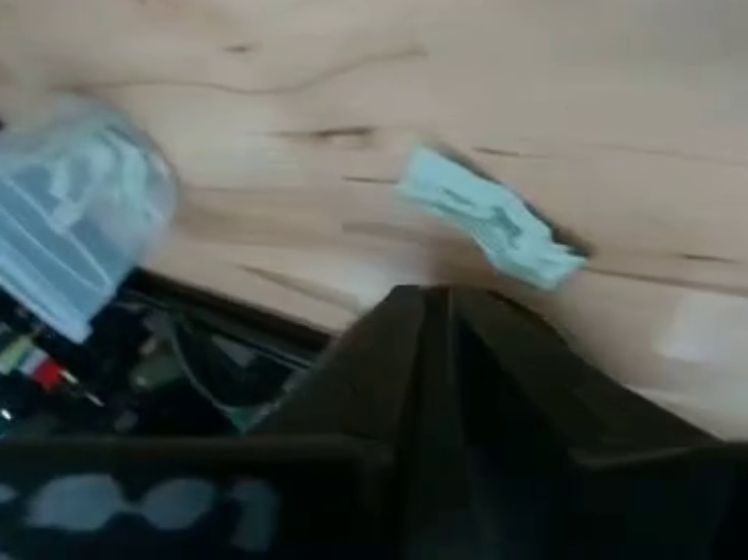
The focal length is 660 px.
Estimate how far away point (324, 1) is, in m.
0.17
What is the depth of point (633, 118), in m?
0.14
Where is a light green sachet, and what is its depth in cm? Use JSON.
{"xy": [486, 217], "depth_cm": 19.3}
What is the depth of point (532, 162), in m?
0.17
